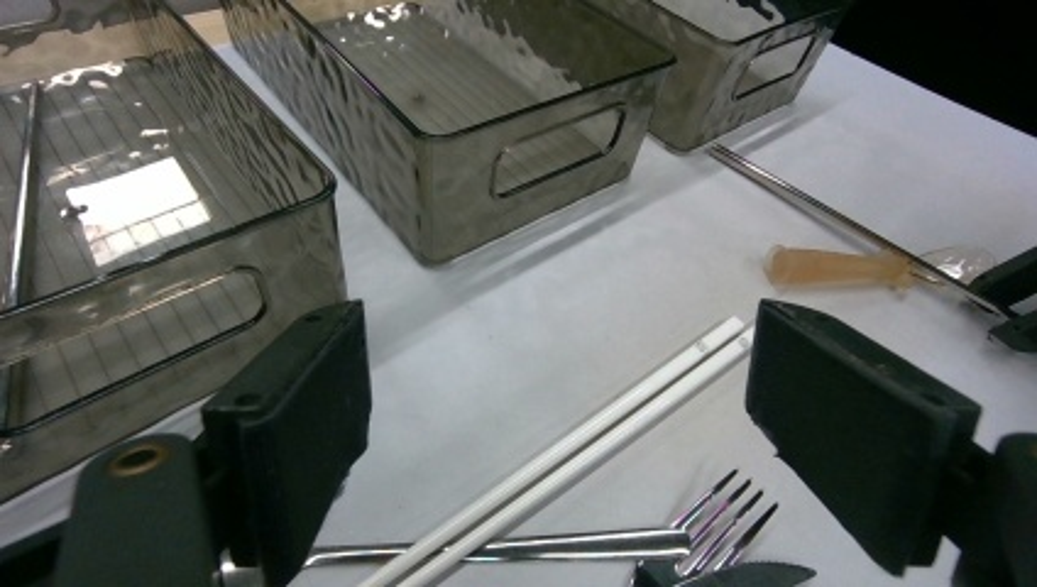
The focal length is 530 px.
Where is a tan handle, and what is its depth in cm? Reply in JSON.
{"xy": [798, 265], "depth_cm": 28.0}
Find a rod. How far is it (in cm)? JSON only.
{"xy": [725, 155], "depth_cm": 35.6}
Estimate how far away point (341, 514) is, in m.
0.185
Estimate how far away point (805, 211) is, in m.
0.330
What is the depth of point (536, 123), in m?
0.230
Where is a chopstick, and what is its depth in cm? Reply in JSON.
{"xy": [703, 360], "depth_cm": 24.7}
